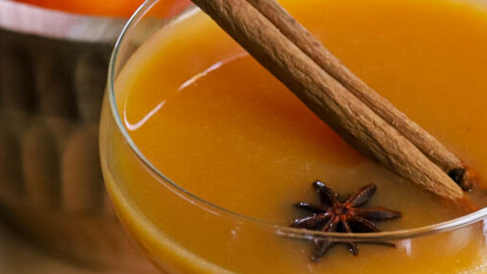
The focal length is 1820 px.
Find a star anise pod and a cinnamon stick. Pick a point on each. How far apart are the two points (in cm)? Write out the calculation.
Star anise pod: pixel (341, 217), depth ~ 33.1 cm
Cinnamon stick: pixel (295, 55), depth ~ 34.6 cm
Gap across the image ~ 3.1 cm
Depth gap = 34.6 - 33.1 = 1.5 cm
Distance = sqrt(gap across the image**2 + depth gap**2) = sqrt(3.1**2 + 1.5**2) = 3.4 cm
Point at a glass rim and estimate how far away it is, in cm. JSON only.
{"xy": [386, 234], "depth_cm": 31.7}
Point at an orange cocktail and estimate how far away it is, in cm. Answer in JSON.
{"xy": [271, 149], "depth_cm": 35.0}
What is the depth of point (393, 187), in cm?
34.2
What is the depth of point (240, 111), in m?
0.36
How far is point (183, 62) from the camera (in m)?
0.37
